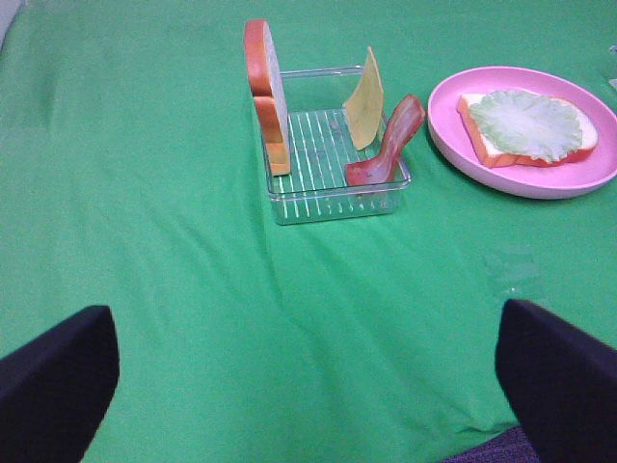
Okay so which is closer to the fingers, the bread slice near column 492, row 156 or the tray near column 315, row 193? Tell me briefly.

Should be the tray.

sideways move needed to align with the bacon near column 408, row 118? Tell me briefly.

Roughly 4.0 in to the right for the bacon near column 408, row 118.

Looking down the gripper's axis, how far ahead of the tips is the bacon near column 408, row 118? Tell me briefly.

Roughly 13.7 in.

